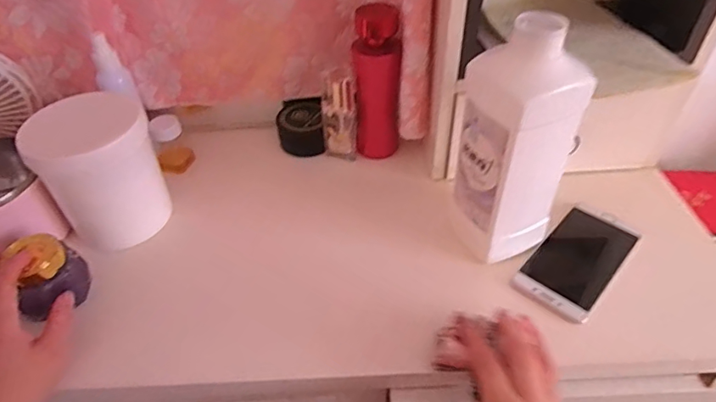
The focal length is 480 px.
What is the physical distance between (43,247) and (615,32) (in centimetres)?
60.2

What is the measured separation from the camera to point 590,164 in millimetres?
596

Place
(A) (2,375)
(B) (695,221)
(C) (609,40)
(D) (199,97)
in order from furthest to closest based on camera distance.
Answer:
1. (D) (199,97)
2. (B) (695,221)
3. (C) (609,40)
4. (A) (2,375)

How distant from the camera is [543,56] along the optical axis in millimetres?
360

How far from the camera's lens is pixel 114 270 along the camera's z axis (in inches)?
19.54

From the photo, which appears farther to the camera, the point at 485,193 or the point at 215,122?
the point at 215,122

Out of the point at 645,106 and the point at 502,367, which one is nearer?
the point at 502,367

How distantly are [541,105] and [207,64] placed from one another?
416mm

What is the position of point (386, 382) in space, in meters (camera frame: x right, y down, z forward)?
(0.025, 0.161, 0.433)

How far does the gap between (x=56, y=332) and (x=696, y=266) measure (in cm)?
60.3

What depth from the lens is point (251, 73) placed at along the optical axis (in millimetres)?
611

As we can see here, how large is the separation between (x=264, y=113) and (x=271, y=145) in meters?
0.05

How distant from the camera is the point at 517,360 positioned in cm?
38.1

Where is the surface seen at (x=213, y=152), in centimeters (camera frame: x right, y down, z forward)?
(-19.3, -6.5, 63.1)

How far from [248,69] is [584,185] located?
1.418ft

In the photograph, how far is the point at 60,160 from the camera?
0.42m

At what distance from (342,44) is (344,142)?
121 mm

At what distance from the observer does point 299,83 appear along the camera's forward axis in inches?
24.35

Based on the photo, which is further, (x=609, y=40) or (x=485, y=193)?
(x=609, y=40)

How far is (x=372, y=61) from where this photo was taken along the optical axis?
1.775 ft

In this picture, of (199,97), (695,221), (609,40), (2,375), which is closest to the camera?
(2,375)

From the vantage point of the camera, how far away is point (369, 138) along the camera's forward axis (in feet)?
2.00

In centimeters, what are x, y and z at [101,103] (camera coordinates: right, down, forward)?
(-26.1, -9.9, 47.4)
